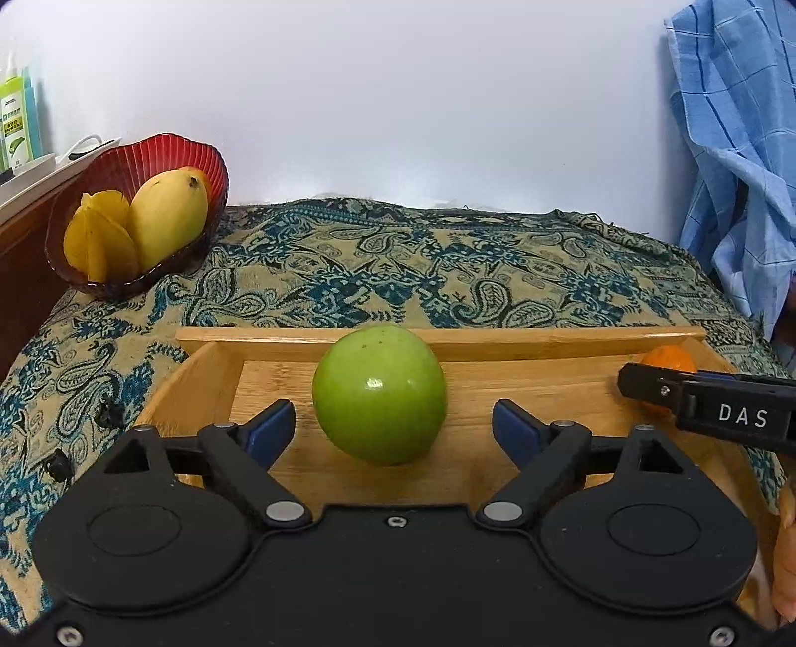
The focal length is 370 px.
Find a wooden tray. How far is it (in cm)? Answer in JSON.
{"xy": [538, 383], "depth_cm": 20.5}
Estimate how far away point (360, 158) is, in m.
0.50
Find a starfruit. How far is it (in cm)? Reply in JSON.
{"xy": [97, 234], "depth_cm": 22.5}
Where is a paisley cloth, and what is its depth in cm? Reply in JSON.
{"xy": [448, 264], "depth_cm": 33.1}
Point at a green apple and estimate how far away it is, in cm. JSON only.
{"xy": [381, 393], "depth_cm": 13.9}
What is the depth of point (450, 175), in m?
0.52
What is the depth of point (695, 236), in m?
0.51
